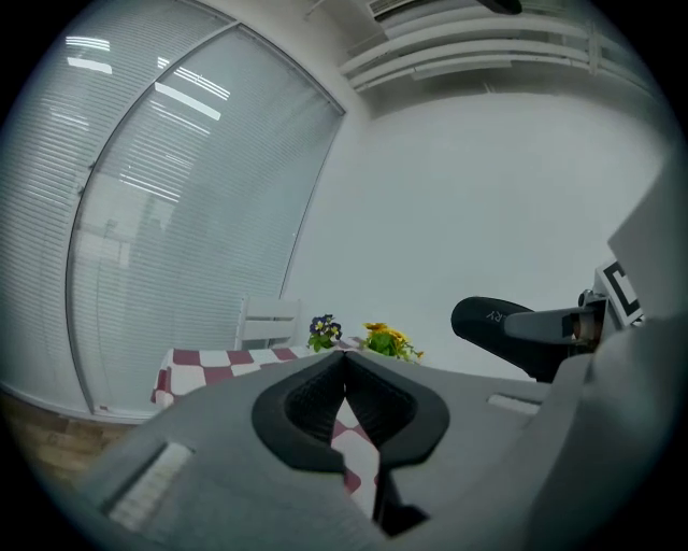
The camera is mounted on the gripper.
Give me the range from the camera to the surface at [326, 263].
108.8 centimetres
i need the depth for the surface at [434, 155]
78.8 centimetres
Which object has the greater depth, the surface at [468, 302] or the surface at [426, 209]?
the surface at [426, 209]
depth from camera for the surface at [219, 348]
65.5 centimetres
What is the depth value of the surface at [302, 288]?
100.1 centimetres
